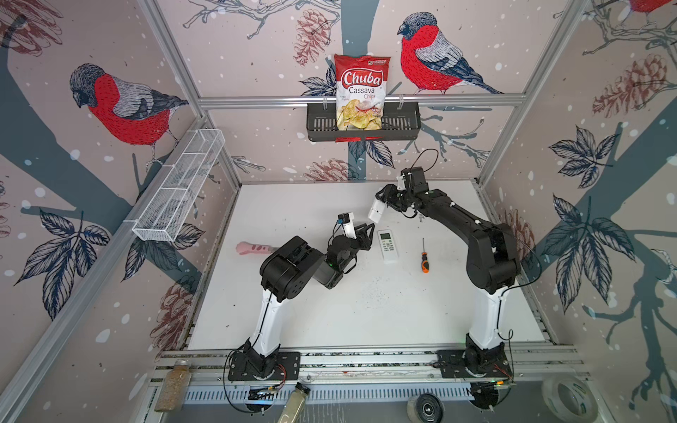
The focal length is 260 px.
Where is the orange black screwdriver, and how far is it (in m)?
(425, 265), 0.946 m
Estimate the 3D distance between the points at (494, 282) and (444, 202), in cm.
22.3
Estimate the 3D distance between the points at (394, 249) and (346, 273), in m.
0.227
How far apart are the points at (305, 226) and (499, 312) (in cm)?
72.9
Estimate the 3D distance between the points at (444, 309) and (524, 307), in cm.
27.4
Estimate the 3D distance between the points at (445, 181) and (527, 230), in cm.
42.1
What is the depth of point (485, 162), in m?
1.198
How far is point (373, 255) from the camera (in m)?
0.978
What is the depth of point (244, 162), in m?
1.193
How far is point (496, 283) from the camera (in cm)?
54.4
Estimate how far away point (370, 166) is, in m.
1.221
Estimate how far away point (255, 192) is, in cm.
124.8
